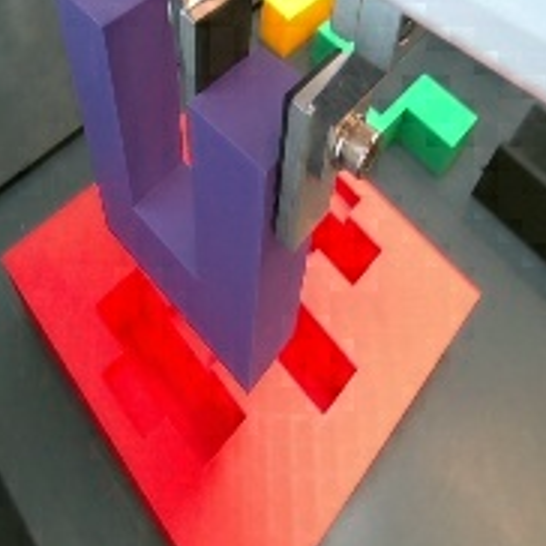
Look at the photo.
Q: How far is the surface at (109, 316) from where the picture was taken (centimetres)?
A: 30.7 centimetres.
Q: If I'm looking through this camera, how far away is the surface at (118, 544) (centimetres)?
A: 28.2 centimetres.
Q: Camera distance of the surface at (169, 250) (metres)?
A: 0.203 metres.
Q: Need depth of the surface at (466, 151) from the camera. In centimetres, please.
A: 47.4 centimetres.
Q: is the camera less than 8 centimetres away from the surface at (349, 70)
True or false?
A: False.
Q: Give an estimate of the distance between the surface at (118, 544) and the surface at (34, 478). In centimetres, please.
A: 6.5 centimetres.
